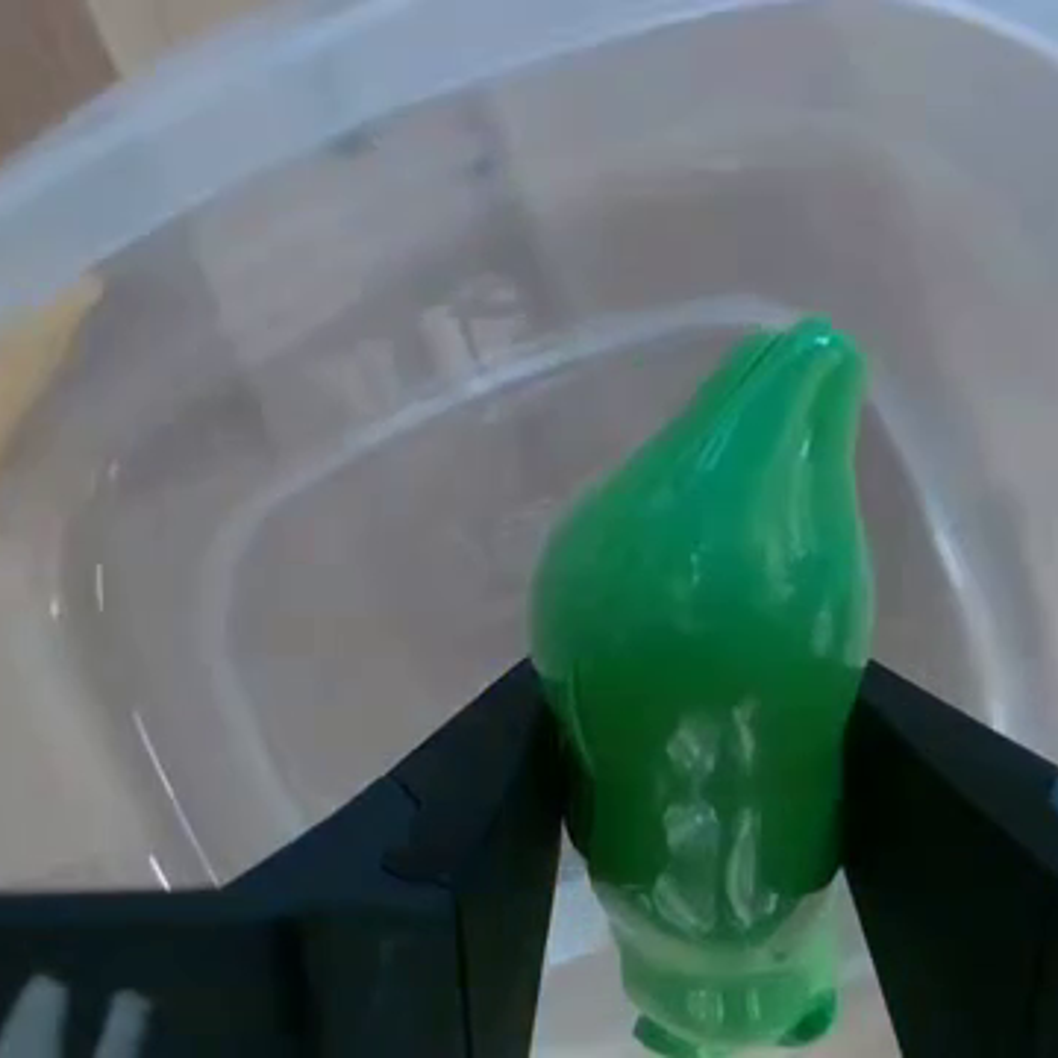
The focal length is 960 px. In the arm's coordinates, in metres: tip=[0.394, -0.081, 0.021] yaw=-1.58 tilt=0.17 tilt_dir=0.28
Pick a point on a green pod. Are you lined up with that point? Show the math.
Green pod: pixel (706, 706)
Going straight down, the gripper lands at: (703, 697)
Gap right in the image ≈ -0.001 m
Gap up in the image ≈ 0.008 m
Image right, in the arm's axes = (cos(yaw), sin(yaw)) = (cos(-1.58), sin(-1.58)) = (-0.009, -1.000)
Image up, in the arm's axes = (-sin(yaw), cos(yaw)) = (1.000, -0.009)
Move = gap right × image right + gap up × image up = -0.001 × (-0.009, -1.000) + 0.008 × (1.000, -0.009) = (0.008, 0.001) m
Target = tip + move = (0.394, -0.081) + (0.008, 0.001) = (0.402, -0.080) m
Distance to move = √(0.008² + 0.001²) = 0.008 m
Lined up (within 0.02 m)? 0.008 < 0.02, so yes
